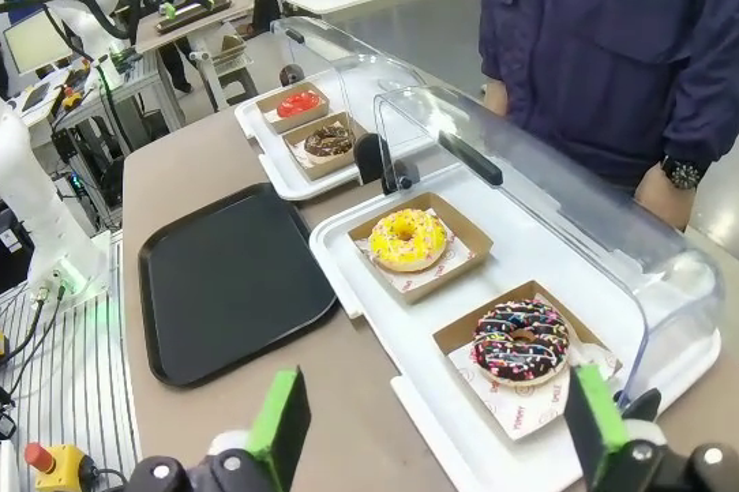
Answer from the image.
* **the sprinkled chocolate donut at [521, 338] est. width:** 8.9 cm
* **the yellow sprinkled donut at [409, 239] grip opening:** 9.2 cm
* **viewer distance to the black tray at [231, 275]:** 64.2 cm
